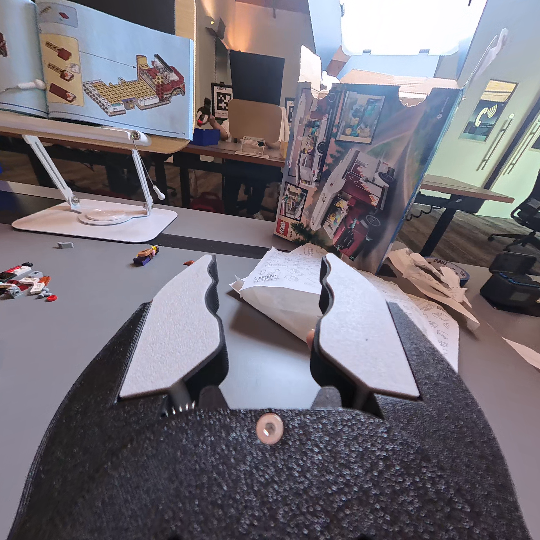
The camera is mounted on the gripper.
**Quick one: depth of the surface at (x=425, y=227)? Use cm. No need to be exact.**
323 centimeters.

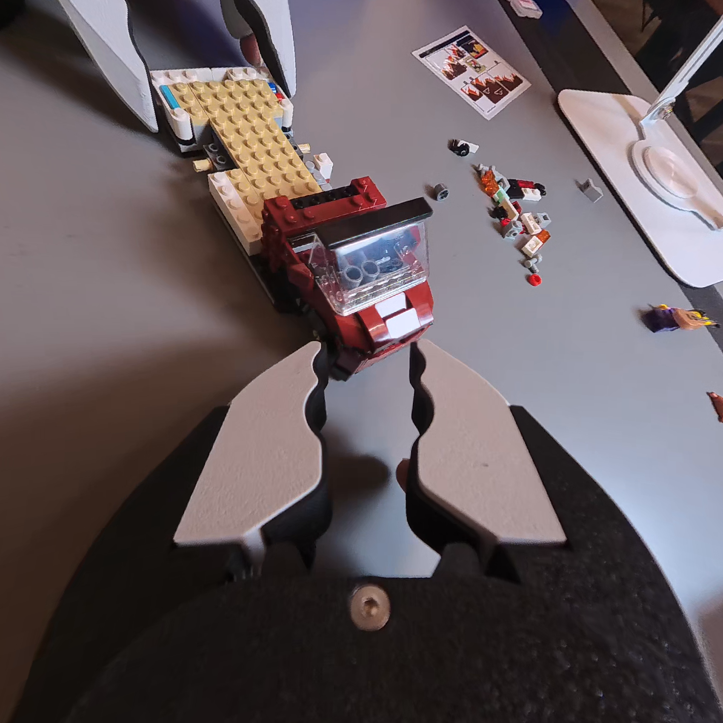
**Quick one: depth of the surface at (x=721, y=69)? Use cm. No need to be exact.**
121 centimeters.

